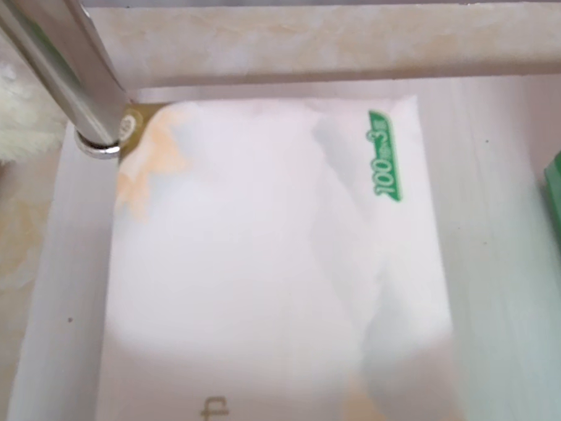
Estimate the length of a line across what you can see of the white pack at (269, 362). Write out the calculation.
Real span ≈ 7.9 cm
Edge pixels: (101, 362), (453, 362)
Apparent span = 453 − 101 = 352 px
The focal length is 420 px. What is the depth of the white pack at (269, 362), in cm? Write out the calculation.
Distance = focal length × real span / apparent span = 420 × 7.9 / 352 = 9.4 cm
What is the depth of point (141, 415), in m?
0.088
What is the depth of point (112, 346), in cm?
9.6
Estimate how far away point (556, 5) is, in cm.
30.0
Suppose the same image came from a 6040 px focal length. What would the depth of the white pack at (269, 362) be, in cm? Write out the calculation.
Distance = focal length × real span / apparent span = 6040 × 7.9 / 352 = 135.6 cm
